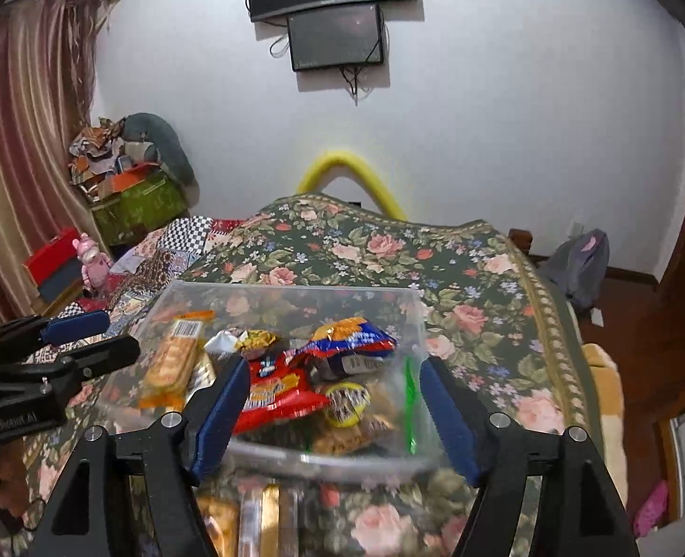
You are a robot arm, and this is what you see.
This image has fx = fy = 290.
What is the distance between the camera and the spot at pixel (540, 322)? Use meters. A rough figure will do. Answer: 0.31 meters
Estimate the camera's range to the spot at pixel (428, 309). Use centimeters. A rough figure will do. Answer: 37 centimeters
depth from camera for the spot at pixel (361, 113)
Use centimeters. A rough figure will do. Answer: 114 centimeters
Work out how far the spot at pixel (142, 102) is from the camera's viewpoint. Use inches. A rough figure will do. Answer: 48 inches
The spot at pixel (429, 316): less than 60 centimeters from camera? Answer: yes
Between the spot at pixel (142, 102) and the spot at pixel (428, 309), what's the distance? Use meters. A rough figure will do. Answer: 1.94 meters
